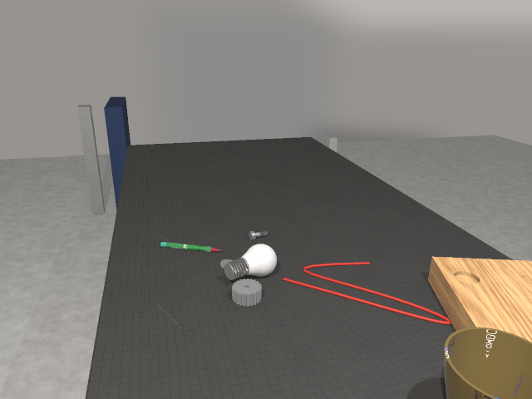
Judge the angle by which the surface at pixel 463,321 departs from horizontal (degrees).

90 degrees

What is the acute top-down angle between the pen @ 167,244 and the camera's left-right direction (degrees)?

11 degrees

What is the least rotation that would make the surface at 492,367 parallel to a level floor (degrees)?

77 degrees

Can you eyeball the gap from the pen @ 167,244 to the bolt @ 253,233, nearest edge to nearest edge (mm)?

63 millimetres

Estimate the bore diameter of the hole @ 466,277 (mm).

31 millimetres

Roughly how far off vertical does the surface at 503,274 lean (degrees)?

90 degrees

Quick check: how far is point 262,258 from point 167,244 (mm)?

186 millimetres

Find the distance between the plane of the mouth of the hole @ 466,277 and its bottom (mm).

6 millimetres

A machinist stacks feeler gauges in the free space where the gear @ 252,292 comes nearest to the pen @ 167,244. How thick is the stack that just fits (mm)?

112 millimetres

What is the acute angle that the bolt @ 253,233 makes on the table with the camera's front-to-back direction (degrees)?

66 degrees

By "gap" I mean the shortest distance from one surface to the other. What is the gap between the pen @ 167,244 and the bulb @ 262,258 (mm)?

67 millimetres

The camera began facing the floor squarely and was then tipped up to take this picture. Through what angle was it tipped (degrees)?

69 degrees

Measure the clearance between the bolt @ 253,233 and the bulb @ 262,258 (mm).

84 millimetres

